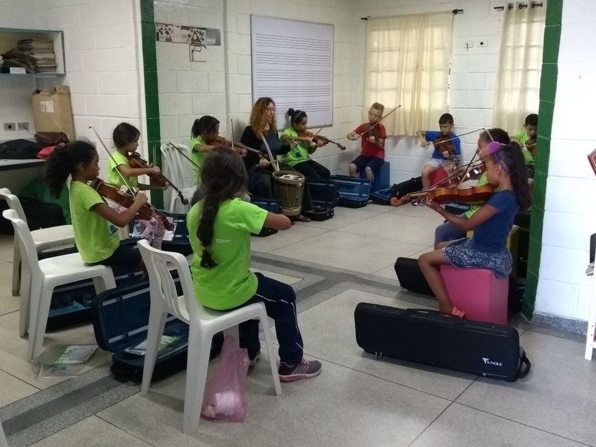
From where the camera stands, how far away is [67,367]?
2.65m

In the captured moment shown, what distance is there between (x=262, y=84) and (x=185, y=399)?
415 centimetres

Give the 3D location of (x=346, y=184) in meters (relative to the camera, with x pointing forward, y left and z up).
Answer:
(6.19, -0.52, 0.42)

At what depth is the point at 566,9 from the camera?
2804 mm

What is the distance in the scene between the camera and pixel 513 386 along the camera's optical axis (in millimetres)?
2482

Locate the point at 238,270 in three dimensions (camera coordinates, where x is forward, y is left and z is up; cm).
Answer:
(225, 23, -18)

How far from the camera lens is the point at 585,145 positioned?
2852mm

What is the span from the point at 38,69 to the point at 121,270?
8.77 feet

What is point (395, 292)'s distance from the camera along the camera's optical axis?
11.7 ft

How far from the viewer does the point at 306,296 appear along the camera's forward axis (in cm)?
353

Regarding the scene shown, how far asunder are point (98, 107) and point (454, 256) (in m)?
3.28

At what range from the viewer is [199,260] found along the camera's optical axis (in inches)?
90.9

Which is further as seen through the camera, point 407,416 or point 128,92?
point 128,92

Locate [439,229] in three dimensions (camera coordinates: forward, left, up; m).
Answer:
(3.59, -0.88, -0.03)

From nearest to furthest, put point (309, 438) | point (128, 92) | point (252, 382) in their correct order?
point (309, 438)
point (252, 382)
point (128, 92)

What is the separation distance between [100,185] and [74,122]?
243 centimetres

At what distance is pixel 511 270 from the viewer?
3.21 m

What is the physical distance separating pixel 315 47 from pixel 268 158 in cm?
173

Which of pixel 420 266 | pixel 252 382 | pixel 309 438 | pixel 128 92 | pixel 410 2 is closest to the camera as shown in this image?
pixel 309 438

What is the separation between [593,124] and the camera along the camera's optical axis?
2818mm

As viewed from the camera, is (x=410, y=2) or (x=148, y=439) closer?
(x=148, y=439)

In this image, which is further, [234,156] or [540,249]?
[540,249]

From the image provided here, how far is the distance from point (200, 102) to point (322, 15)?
2.09 m
